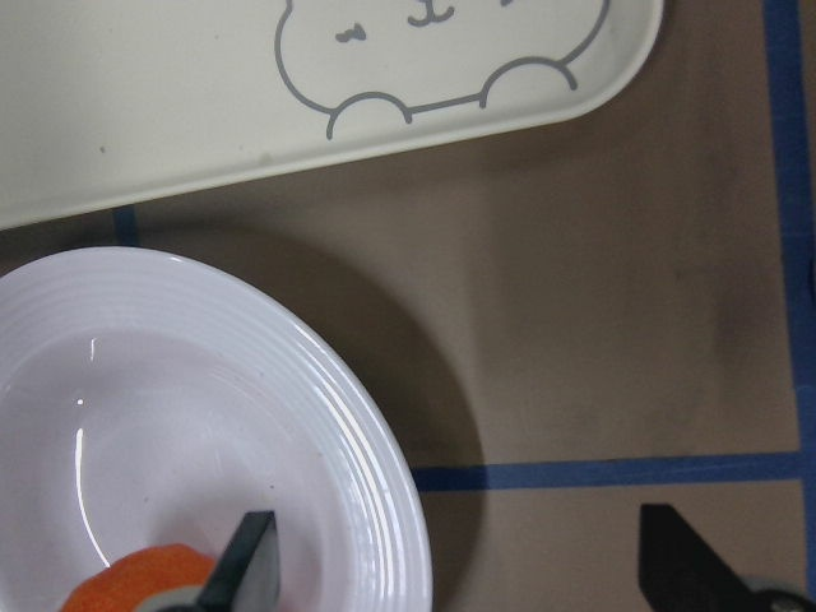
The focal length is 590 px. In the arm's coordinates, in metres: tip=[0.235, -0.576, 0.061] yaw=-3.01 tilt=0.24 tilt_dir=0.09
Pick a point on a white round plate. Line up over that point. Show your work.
White round plate: pixel (174, 404)
Spot straight below the gripper: (483, 451)
Error right in the picture ≈ -0.124 m
Error up in the picture ≈ 0.014 m
Picture right, in the arm's axes = (cos(yaw), sin(yaw)) = (cos(-3.01), sin(-3.01)) = (-0.991, -0.131)
Picture up, in the arm's axes = (-sin(yaw), cos(yaw)) = (0.131, -0.991)
Move = error right * picture right + error up * picture up = -0.124 * (-0.991, -0.131) + 0.014 * (0.131, -0.991) = (0.125, 0.002) m
Target = tip + move = (0.235, -0.576) + (0.125, 0.002) = (0.360, -0.574) m
Length of the move = sqrt(0.125^2 + 0.002^2) = 0.125 m
Already lined up (within 0.02 m)? 0.125 >= 0.02, so no
